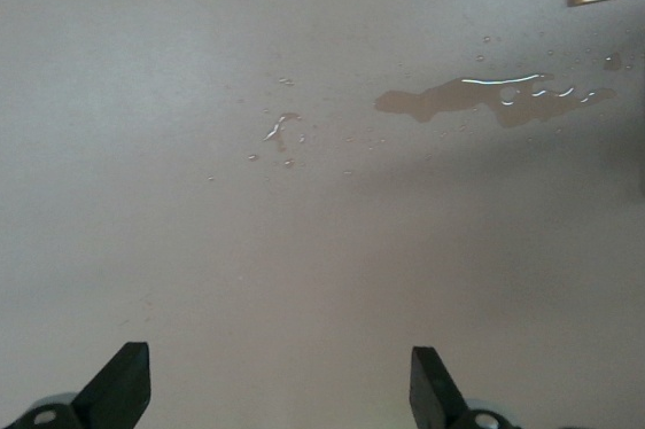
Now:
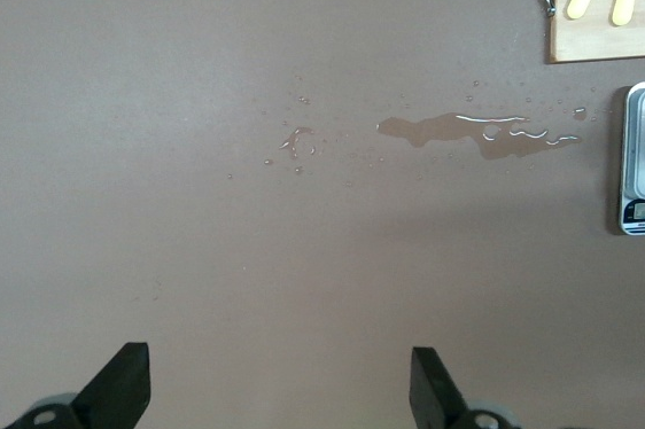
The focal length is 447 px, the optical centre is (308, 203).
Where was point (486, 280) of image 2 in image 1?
[512, 263]
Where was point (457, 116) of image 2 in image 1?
[467, 81]
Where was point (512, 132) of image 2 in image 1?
[533, 93]
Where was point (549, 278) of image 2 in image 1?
[583, 254]
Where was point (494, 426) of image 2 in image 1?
on the gripper
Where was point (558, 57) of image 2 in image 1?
out of view
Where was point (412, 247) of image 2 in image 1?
[426, 235]
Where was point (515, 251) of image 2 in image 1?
[544, 228]
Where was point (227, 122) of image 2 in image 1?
[200, 116]
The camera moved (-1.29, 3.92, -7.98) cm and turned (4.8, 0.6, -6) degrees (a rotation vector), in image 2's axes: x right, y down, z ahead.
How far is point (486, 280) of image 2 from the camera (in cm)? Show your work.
In image 1: (512, 263)
Lens distortion: small
With the camera's turn undone = (512, 263) rotated by (-4.8, -0.6, 6) degrees = (500, 322)
Shift in y = 322 − 280 = 42 px
Pixels from centre = 322 − 203 = 119 px
Depth = (focal length × move down − pixels from centre × move ahead) ÷ shift = (447 × 3.92 − 119 × (-7.98)) ÷ 42 = (1752.24 − (-949.62)) ÷ 42 = 2701.86 ÷ 42 = 64.3 cm
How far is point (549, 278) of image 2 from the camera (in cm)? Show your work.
In image 1: (583, 254)
Lens distortion: small
With the camera's turn undone = (583, 254) rotated by (-4.8, -0.6, 6) degrees = (572, 321)
Shift in y = 321 − 278 = 43 px
Pixels from centre = 321 − 203 = 118 px
Depth = (focal length × move down − pixels from centre × move ahead) ÷ shift = (447 × 3.92 − 118 × (-7.98)) ÷ 43 = (1752.24 − (-941.64)) ÷ 43 = 2693.88 ÷ 43 = 62.6 cm
